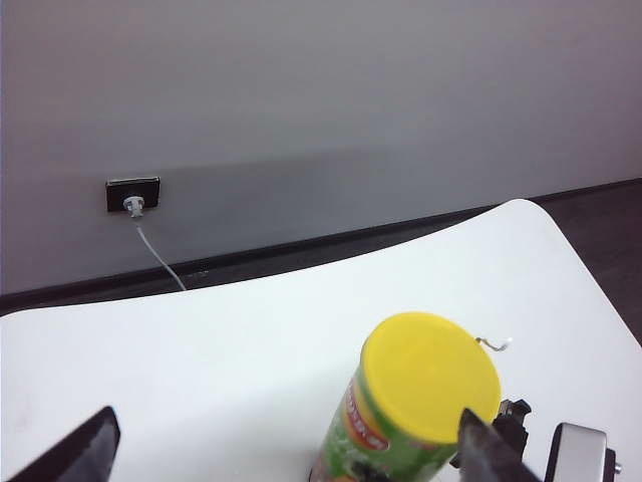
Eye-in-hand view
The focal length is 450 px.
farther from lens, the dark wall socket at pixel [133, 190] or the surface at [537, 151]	The surface at [537, 151].
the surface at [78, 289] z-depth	975 mm.
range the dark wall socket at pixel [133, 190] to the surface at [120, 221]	96 mm.
